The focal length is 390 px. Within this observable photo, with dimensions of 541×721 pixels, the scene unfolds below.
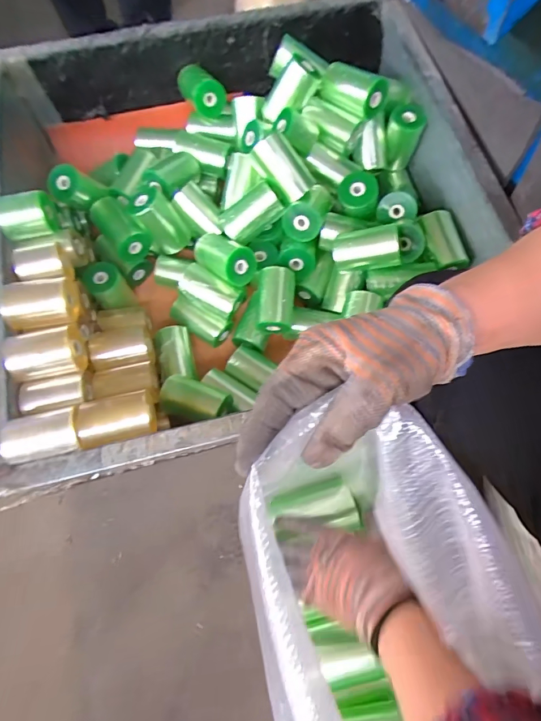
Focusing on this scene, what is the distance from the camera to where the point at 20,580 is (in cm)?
62.9

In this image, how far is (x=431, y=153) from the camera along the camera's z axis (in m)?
0.734

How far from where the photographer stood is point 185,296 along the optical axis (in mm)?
709

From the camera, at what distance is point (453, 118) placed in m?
0.706

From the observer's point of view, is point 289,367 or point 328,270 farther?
point 328,270

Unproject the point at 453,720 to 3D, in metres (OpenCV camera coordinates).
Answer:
(0.103, 0.204, 0.222)

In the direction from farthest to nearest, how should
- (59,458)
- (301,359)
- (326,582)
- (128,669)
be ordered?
(128,669), (59,458), (326,582), (301,359)

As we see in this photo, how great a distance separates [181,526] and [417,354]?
55.0 cm

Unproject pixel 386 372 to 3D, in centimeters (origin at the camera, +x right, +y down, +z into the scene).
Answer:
(5.7, 0.6, 19.3)

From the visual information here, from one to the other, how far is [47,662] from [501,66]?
3.797ft

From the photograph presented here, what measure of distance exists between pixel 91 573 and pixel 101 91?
0.910 meters

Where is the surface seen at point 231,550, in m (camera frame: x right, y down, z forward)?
(-0.062, 0.301, 0.622)

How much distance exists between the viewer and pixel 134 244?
2.370 feet

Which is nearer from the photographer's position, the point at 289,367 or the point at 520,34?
the point at 289,367

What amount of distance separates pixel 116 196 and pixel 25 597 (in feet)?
2.300

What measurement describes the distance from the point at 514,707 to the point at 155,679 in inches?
20.75

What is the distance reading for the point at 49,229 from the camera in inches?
24.73

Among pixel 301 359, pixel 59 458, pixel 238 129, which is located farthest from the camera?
pixel 238 129

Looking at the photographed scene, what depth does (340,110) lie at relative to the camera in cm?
72.7

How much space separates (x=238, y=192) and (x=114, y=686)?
32.83 inches

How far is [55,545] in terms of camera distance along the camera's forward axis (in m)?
0.643

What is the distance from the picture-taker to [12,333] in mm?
572

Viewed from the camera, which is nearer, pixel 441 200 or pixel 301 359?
pixel 301 359
